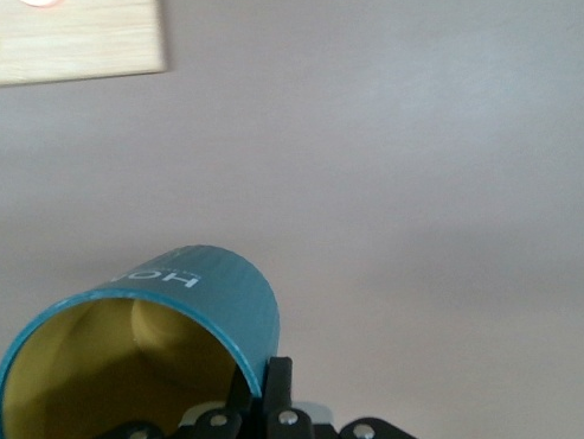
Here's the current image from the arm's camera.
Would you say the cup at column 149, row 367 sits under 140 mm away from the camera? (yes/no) No.
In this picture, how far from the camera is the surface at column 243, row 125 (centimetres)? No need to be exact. Approximately 48 cm.
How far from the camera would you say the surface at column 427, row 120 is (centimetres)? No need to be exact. Looks like 48 cm.
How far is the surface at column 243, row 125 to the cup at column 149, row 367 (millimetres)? It comes to 308 mm.
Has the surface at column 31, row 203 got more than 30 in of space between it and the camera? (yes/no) No.
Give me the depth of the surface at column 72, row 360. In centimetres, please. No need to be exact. Approximately 18 cm.
